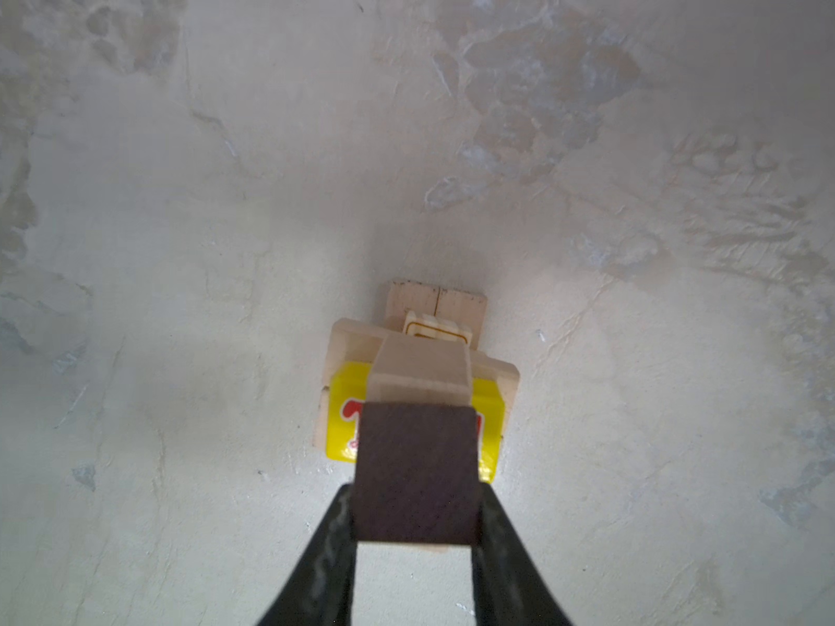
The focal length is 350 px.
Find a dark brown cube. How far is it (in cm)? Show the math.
Pixel: (414, 503)
Endpoints: (356, 470), (478, 475)
Apparent span = sqrt((478 - 356)^2 + (475 - 470)^2) = 122 px
True span ≈ 3.0 cm
Depth = focal length * true span / apparent span = 350 * 3.0 / 122 = 8.6 cm
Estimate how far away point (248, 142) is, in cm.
18.6
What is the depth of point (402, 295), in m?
0.177
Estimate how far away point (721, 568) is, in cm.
20.3
